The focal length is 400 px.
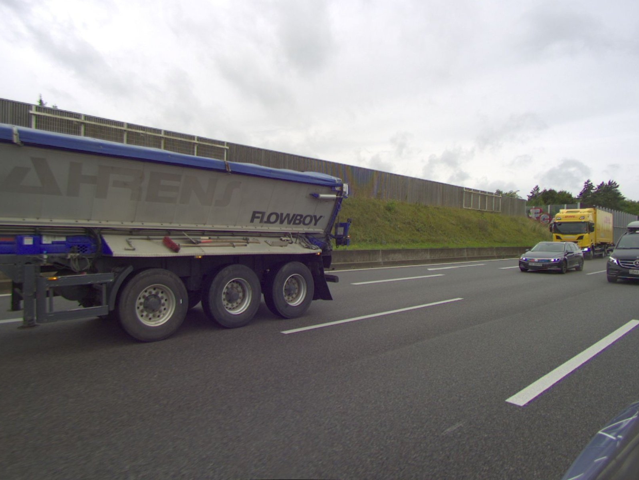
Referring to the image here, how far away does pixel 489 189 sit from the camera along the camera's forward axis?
51394 millimetres

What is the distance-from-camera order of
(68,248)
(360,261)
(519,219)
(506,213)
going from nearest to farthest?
1. (68,248)
2. (360,261)
3. (519,219)
4. (506,213)

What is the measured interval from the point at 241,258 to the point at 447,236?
93.7 feet

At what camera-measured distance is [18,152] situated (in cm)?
456

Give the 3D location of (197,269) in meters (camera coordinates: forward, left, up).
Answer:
(6.64, 2.09, -0.47)

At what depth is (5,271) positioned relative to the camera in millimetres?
4417

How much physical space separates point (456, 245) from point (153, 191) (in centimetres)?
2598

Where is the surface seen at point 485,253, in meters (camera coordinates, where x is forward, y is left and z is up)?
(31.02, -12.54, -0.97)

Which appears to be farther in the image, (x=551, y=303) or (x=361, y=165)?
(x=361, y=165)

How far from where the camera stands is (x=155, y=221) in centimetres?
607

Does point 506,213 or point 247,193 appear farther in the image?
point 506,213

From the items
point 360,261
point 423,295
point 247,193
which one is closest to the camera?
point 247,193

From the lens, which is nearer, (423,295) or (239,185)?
(239,185)

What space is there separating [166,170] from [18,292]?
2.62m

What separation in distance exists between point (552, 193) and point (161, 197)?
7032cm

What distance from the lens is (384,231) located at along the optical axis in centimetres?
2825

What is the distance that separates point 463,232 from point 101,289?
3497 centimetres

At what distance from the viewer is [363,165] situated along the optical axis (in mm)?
34373

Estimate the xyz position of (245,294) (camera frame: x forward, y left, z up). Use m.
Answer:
(6.90, 1.30, -0.92)

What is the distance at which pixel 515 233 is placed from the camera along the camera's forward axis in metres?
45.3

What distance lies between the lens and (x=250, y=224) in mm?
7338

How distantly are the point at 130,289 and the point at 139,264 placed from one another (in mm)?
466

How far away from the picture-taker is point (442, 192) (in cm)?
4383
